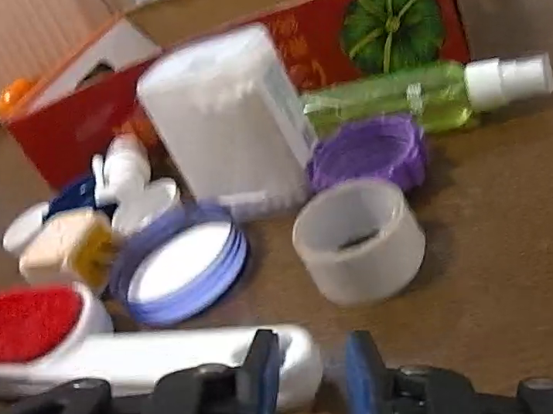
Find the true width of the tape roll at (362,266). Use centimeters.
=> 4.2cm
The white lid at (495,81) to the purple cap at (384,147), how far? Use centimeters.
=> 6.2cm
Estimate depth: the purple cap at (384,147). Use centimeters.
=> 24.8cm
